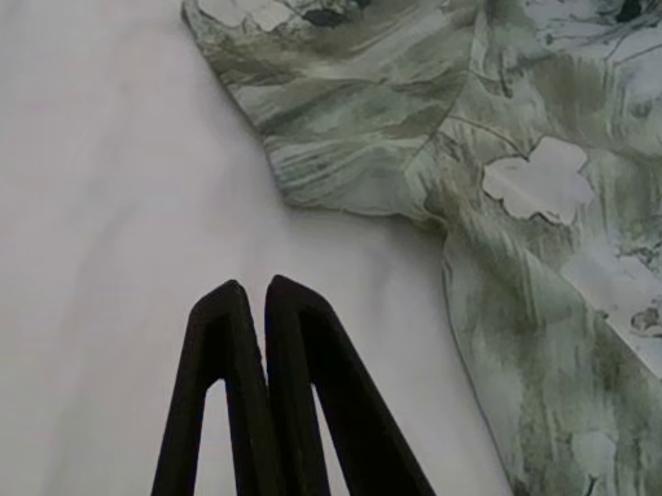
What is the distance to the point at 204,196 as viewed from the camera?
1.197 ft

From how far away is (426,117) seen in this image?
38.5 centimetres

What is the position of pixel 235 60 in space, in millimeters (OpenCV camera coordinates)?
(-48, -90, 420)

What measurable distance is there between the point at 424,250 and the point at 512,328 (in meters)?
0.055

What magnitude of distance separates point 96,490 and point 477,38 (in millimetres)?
287

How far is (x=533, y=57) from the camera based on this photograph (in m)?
0.439

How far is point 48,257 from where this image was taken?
0.330 m

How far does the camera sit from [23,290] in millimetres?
318

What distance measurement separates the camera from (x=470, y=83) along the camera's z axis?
412 millimetres

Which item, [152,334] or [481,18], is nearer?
[152,334]

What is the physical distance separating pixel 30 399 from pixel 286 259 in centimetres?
12.0

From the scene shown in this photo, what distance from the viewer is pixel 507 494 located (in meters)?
0.306

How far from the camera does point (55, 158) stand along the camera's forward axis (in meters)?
0.362

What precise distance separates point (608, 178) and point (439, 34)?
111 mm

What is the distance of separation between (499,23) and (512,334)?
0.650ft

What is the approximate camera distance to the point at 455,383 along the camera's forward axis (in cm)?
32.9

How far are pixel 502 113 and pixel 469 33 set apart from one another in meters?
0.063

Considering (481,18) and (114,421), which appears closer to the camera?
(114,421)

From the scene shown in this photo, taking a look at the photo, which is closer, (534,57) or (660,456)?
(660,456)

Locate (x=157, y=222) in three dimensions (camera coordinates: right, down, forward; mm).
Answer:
(-73, -11, 352)

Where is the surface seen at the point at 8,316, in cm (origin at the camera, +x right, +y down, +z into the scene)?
(-12.4, 2.6, 31.0)
